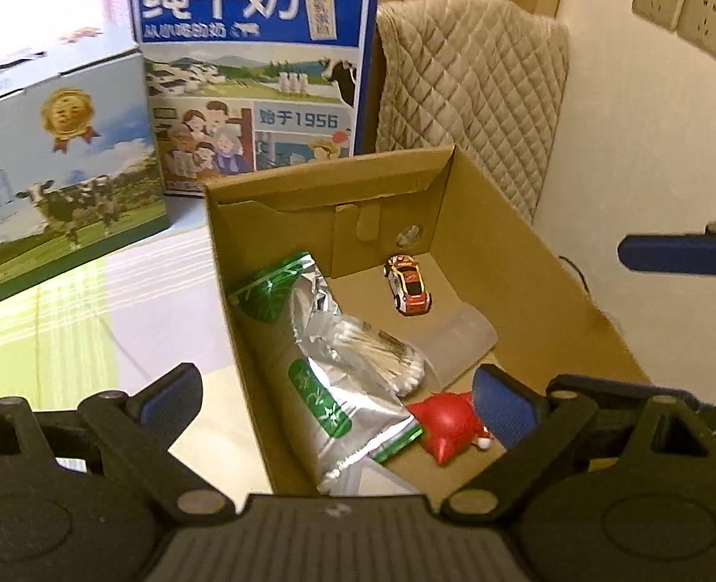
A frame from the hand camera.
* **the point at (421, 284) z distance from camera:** 414 millimetres
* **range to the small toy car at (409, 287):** 411 millimetres
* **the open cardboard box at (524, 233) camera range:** 320 millimetres
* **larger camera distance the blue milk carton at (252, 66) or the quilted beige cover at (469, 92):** the quilted beige cover
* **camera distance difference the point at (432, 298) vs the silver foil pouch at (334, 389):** 113 millimetres
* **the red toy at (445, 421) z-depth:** 309 millimetres
